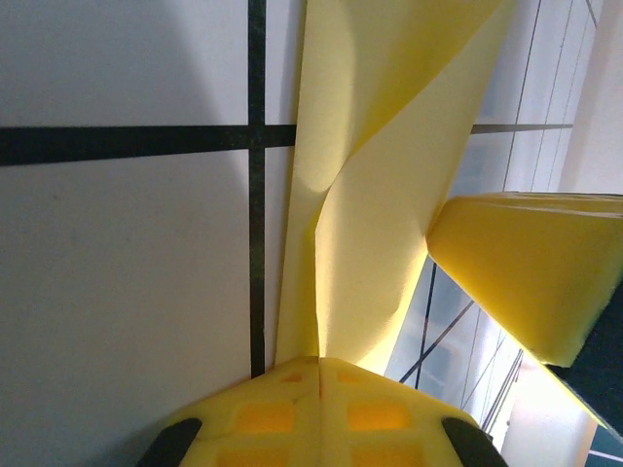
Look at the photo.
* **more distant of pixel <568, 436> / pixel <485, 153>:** pixel <568, 436>
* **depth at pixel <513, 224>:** 8.4 cm
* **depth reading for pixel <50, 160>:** 4.3 cm
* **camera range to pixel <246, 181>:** 6.8 cm
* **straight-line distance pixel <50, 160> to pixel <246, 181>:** 3.0 cm
